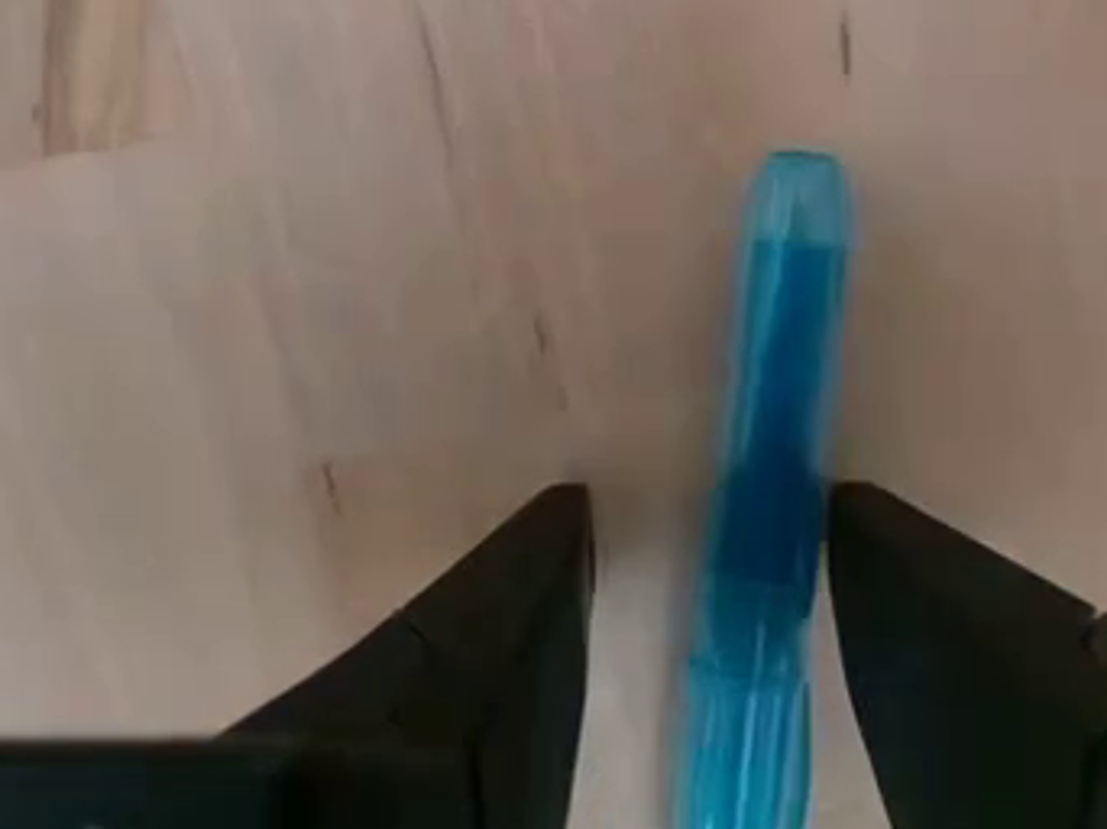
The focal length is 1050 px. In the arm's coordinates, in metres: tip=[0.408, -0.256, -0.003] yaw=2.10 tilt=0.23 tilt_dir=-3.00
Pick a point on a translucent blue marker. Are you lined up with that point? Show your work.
Translucent blue marker: pixel (765, 474)
Where the gripper would land: (717, 539)
Offset right in the picture: about 0.003 m
Offset up in the picture: about 0.009 m
Picture right, in the arm's axes = (cos(yaw), sin(yaw)) = (cos(2.10), sin(2.10)) = (-0.505, 0.863)
Picture up, in the arm's axes = (-sin(yaw), cos(yaw)) = (-0.863, -0.505)
Move = offset right * picture right + offset up * picture up = 0.003 * (-0.505, 0.863) + 0.009 * (-0.863, -0.505) = (-0.009, -0.002) m
Target = tip + move = (0.408, -0.256) + (-0.009, -0.002) = (0.399, -0.258) m
Length of the move = sqrt((-0.009)^2 + (-0.002)^2) = 0.009 m
Lined up (within 0.02 m)? 0.009 < 0.02, so yes
